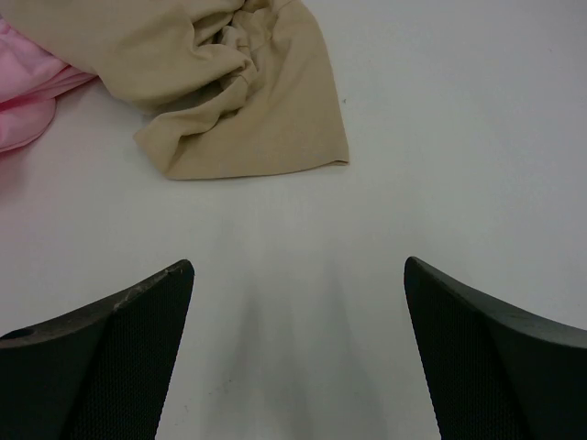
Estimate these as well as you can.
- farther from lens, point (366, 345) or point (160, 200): Point (160, 200).
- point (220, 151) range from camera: 285 mm.
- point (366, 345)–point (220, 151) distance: 180 mm.
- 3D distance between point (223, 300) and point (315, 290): 58 mm.
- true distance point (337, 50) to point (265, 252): 223 mm.
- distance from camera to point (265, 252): 239 mm.
